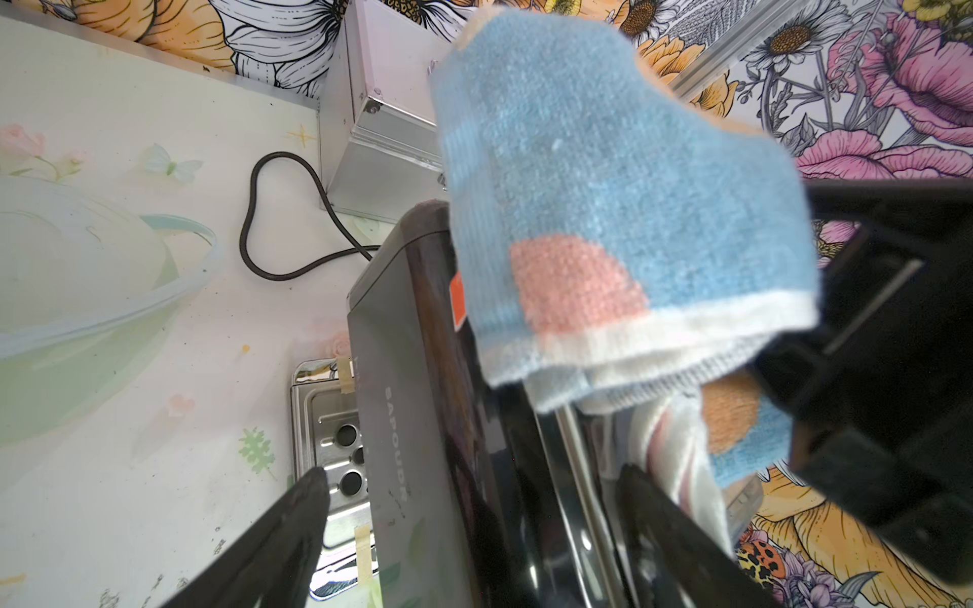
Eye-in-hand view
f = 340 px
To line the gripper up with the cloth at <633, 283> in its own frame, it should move 3.5 centimetres to the right and 5.6 centimetres up.
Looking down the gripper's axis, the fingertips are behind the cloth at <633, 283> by 0.6 centimetres.
